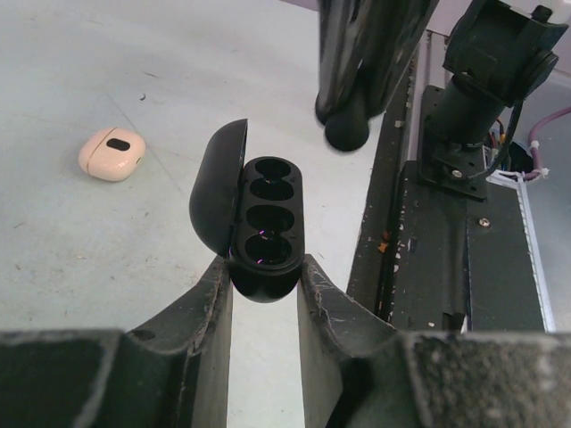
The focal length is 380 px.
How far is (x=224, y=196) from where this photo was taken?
0.385ft

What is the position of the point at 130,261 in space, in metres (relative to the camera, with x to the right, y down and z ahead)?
(-0.111, 0.034, 0.272)

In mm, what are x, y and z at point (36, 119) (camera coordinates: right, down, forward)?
(-233, -88, 349)

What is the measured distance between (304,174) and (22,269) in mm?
239

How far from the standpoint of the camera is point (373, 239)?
0.337m

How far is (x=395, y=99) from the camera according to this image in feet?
1.690

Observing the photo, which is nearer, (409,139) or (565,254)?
(565,254)

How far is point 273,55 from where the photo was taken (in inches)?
20.10

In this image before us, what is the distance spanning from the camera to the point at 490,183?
1.316 feet

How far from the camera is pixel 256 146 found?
0.381m

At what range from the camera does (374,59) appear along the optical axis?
0.092 meters

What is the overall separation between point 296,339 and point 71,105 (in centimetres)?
31.3

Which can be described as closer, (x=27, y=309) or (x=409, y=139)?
(x=27, y=309)

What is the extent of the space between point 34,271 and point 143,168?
0.122m

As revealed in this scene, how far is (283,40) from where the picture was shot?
0.544m

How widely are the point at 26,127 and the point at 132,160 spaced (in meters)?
0.117

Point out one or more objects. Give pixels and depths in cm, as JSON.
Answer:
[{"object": "pale closed case", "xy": [111, 154], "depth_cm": 30.7}, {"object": "black charging case", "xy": [268, 204], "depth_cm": 13.1}]

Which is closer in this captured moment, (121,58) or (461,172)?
(461,172)
